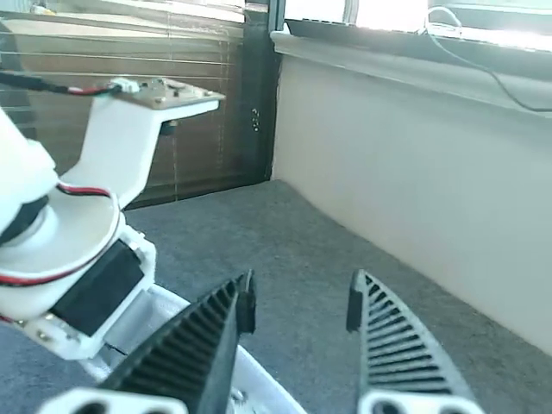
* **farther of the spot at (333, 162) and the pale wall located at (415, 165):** the spot at (333, 162)
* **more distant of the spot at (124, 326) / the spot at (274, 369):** the spot at (274, 369)
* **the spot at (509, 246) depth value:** 436 mm
